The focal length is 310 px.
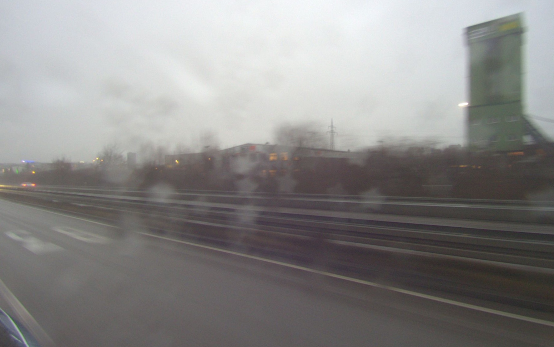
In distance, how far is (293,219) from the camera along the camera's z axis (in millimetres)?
7532

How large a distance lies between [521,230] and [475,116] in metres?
58.1

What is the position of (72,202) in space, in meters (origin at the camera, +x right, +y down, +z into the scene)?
(-10.93, 1.52, 16.23)

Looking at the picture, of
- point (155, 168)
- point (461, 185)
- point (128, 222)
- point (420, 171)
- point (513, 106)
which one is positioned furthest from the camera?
point (513, 106)

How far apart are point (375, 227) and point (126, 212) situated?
1036 centimetres

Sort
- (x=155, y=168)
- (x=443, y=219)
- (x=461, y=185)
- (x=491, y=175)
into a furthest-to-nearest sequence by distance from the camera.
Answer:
(x=155, y=168), (x=461, y=185), (x=491, y=175), (x=443, y=219)

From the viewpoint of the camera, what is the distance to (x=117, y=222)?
38.1 ft

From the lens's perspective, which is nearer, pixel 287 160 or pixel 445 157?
pixel 445 157

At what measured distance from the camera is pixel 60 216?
14.6 m

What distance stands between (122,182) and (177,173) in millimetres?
12865

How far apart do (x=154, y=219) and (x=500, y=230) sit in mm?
10816

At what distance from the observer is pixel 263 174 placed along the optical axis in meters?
26.7

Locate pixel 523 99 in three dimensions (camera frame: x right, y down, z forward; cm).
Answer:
(3800, -1104, 4978)

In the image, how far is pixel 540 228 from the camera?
4491mm

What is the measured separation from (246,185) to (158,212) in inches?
698

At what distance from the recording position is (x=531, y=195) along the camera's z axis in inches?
636

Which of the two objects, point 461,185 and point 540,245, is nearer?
point 540,245

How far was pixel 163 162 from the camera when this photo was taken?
125ft

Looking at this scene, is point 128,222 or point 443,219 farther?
point 128,222

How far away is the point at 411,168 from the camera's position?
2046 cm

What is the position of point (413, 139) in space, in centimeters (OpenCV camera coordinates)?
(945, -230, 2210)

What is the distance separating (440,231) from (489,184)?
14.4 m

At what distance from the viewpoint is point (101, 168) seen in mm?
60986
